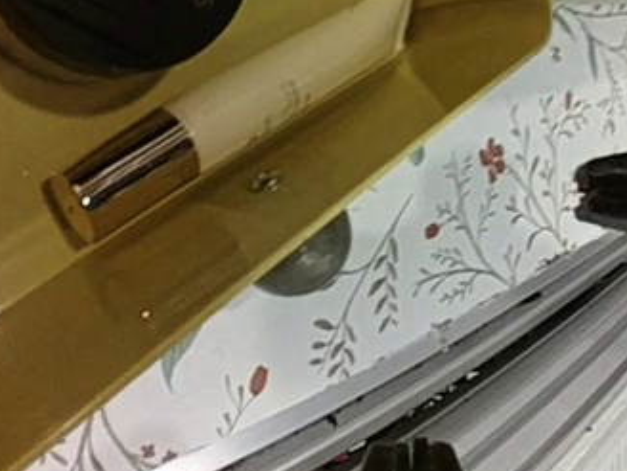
Which of the spot at (574, 37) or the spot at (408, 209) is the shorter distance from the camera?
spot at (408, 209)
Which of the spot at (394, 454) or the spot at (228, 320) is the shorter distance from the camera?
spot at (394, 454)
Which of the spot at (98, 261) or the spot at (280, 424) is the shorter distance from the camera?
spot at (98, 261)
Is the spot at (354, 334) out past 0.42 m from the camera?
No.
